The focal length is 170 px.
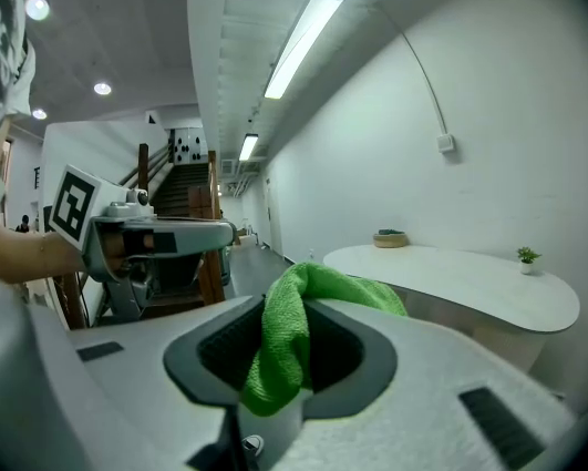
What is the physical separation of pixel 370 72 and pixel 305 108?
1192 millimetres

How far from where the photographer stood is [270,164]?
3648 millimetres

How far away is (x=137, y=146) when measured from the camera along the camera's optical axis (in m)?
2.29

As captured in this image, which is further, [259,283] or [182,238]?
[259,283]

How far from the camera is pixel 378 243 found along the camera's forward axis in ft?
3.64

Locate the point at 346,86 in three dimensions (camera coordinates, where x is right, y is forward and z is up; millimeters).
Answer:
(525, 1179, 1379)

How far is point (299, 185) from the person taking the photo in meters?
2.47

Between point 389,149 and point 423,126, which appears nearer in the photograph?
point 423,126

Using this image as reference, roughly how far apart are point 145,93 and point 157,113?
1034mm

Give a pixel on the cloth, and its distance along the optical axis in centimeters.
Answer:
[294,327], 8.6 centimeters

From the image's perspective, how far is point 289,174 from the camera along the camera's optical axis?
2769 mm

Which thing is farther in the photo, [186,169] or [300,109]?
[186,169]

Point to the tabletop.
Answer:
(467, 279)

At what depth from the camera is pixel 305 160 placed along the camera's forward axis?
219.2 centimetres

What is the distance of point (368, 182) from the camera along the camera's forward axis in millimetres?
1295

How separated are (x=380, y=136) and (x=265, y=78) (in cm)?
157.3

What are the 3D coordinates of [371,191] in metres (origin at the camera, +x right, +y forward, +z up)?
(0.645, 1.280, 0.353)

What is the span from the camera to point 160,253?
127 millimetres

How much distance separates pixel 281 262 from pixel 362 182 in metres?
2.63
